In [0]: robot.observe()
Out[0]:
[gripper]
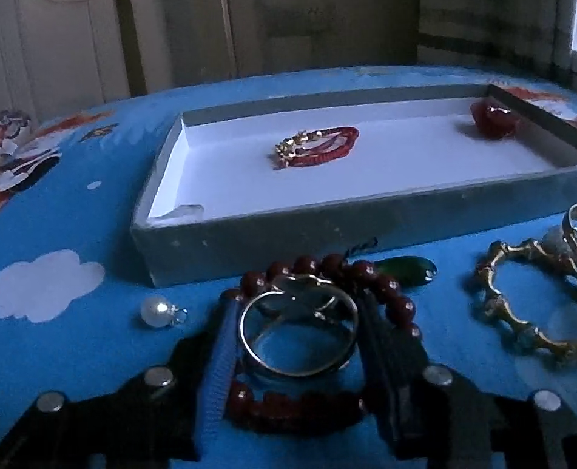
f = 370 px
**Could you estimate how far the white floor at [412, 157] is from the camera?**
0.251 m.

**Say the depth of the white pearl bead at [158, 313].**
0.144 m.

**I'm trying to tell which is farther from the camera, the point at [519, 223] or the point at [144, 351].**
The point at [519, 223].

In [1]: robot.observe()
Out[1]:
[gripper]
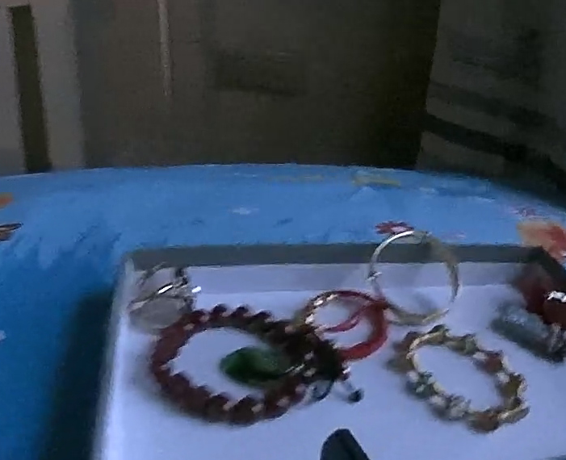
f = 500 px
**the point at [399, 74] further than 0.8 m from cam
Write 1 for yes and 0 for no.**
1

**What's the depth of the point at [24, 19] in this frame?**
0.793 m.

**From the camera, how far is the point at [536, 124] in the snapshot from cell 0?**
0.255 m.

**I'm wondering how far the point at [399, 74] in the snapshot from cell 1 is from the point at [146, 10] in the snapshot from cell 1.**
0.521 m.

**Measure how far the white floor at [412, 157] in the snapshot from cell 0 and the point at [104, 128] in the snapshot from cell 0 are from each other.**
0.335 m.

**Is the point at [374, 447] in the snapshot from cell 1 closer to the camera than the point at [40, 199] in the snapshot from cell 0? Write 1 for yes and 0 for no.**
1

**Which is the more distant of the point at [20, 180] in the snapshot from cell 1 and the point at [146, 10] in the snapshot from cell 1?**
The point at [146, 10] in the snapshot from cell 1.

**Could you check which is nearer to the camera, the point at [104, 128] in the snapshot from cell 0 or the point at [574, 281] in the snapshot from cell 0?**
The point at [574, 281] in the snapshot from cell 0.

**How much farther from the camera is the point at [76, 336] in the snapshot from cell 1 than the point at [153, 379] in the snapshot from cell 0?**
0.177 m.

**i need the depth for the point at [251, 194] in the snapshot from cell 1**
0.460 m.

